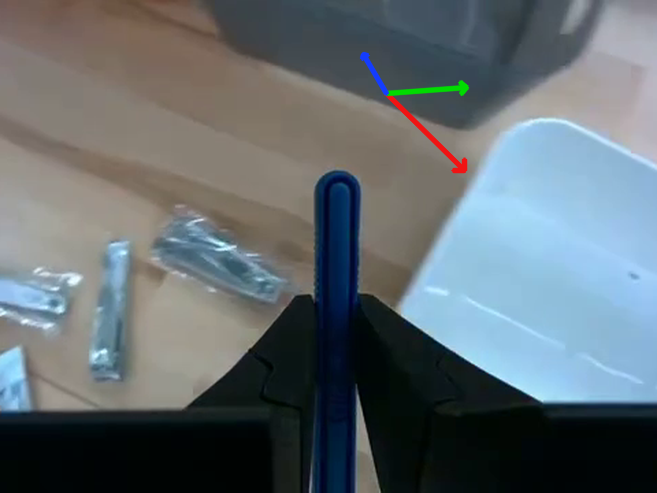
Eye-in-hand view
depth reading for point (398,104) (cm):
27
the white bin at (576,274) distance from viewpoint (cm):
25
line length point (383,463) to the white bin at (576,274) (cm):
21
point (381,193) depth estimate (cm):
26
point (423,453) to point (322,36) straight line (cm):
26
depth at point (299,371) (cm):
7
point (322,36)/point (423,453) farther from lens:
point (322,36)
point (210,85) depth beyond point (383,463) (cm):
19
